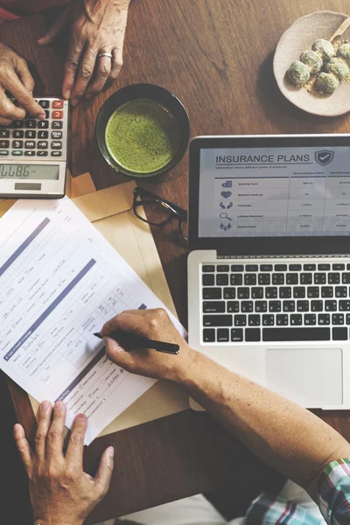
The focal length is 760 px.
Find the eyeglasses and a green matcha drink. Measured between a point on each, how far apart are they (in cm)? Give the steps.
Eyeglasses: at (160, 211), depth ≈ 95.9 cm
Green matcha drink: at (142, 136), depth ≈ 91.7 cm
Difference across the image ≈ 9.1 cm
Depth difference = 95.9 - 91.7 = 4.2 cm
Straight-line distance = √(difference across the image² + depth difference²) = √(9.1² + 4.2²) = 10.0 cm
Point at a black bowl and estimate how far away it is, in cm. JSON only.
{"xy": [152, 96], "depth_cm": 91.8}
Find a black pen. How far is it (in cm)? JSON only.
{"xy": [140, 342], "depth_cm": 89.8}
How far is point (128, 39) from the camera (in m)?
0.97
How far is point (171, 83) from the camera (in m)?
0.96
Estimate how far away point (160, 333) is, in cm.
90.7
